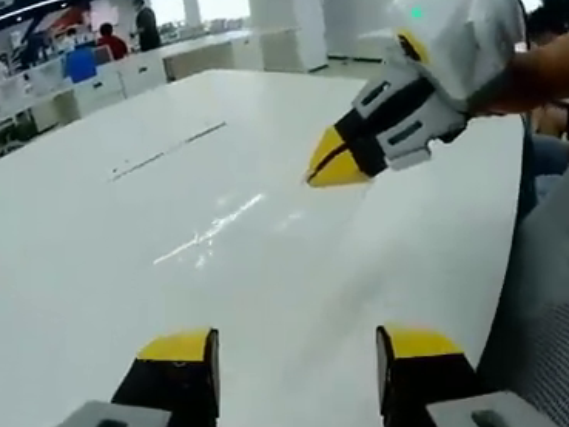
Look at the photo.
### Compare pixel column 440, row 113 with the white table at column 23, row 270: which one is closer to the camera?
Pixel column 440, row 113, by the look of it.

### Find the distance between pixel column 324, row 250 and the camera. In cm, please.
The depth is 34.1 centimeters.

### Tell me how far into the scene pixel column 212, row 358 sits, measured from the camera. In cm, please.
About 9.2 centimeters from the camera.

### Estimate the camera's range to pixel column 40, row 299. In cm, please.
Its depth is about 30.0 centimeters.

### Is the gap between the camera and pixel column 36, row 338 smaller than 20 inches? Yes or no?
yes

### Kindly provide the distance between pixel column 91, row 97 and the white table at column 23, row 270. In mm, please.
About 2294 millimeters.

